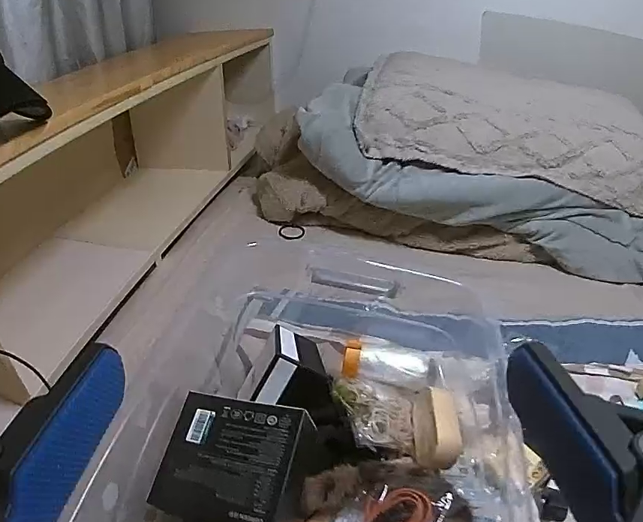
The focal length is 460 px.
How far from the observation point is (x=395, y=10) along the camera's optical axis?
1.038 m

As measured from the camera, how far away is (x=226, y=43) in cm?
89.8

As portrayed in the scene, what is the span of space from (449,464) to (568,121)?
0.735 meters

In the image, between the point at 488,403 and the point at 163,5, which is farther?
the point at 163,5

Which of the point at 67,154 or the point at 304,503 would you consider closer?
the point at 304,503

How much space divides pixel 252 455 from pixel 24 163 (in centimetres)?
38.3

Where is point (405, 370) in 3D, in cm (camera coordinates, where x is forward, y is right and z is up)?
(44.9, 8.4, -11.1)

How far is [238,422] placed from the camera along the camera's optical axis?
1.058 ft

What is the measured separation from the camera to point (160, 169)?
1.031 metres

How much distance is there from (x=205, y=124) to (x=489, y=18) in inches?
29.68

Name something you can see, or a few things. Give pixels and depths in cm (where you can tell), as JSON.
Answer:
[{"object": "clear plastic bin", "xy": [497, 377]}, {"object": "black box", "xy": [234, 460], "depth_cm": 30.2}, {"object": "wooden shelf", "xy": [76, 122], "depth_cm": 49.1}]

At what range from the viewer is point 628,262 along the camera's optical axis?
28.60 inches

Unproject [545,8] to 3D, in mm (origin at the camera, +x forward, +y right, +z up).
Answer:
(949, 580, 629)

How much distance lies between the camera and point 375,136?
81.5 centimetres

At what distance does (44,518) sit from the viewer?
7.0 cm

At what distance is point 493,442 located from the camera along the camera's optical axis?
464mm

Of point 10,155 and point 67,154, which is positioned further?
point 67,154

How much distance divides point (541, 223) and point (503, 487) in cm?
50.5
